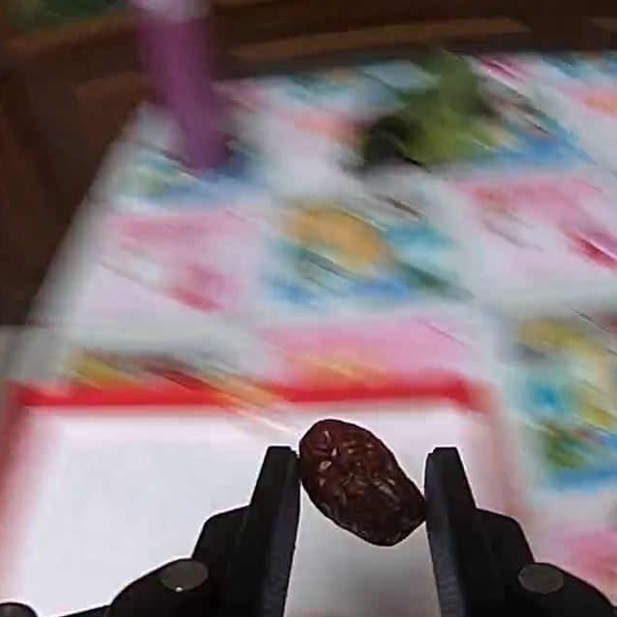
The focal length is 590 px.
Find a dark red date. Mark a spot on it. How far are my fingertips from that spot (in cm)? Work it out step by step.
Where the fingertips would meet: pixel (356, 472), depth ≈ 13.1 cm
Dark red date: pixel (350, 473), depth ≈ 11.7 cm
Ahead = object depth − fingertip depth = 11.7 − 13.1 = -1.4 cm
Right of the fingertips ≈ -0.1 cm
Down from the fingertips ≈ -0.4 cm
Distance = √(ahead² + right² + down²) = √((-1.4)² + (-0.1)² + (-0.4)²) = 1.5 cm
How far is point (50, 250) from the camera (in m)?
1.443
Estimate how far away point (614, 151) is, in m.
0.479
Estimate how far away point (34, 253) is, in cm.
140.5
